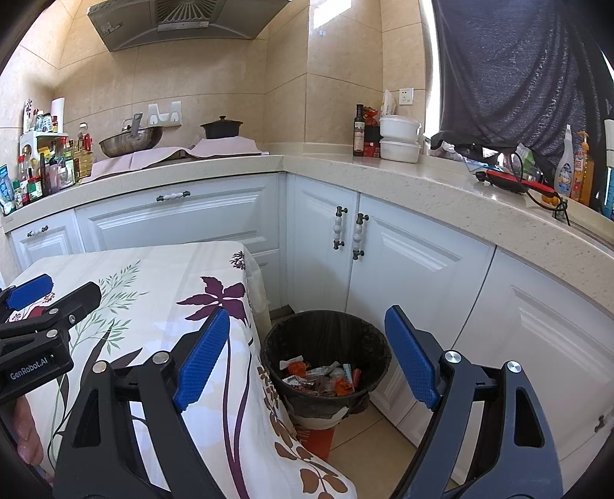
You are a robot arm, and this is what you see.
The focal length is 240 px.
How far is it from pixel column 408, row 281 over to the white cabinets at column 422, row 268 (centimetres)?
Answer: about 4.8 centimetres
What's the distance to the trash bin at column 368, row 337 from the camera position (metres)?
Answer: about 0.537 metres
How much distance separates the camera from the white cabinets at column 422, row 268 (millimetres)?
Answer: about 433 millimetres
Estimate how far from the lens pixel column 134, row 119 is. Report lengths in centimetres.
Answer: about 51.6 centimetres
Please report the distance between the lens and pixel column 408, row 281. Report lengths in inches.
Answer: about 18.4 inches
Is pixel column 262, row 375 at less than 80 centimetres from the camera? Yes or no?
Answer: yes
